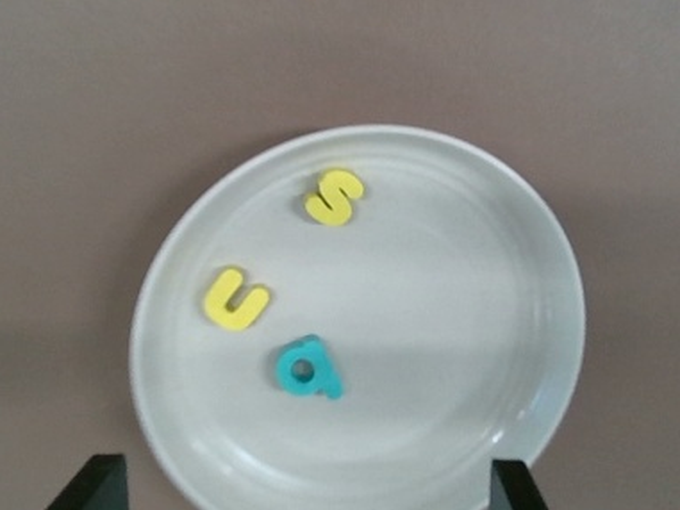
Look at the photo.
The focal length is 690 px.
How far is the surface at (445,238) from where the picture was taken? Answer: about 31.0 cm
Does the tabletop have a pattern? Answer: No, it looks plain brownish with no clear pattern.
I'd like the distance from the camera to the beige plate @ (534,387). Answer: about 32.9 cm
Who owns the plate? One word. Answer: Unknown
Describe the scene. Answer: A pale round plate sits on a plain brownish surface, holding three small letter-shaped pieces, two yellow and one teal. Two dark gripper tips show at the bottom edge of the photo.
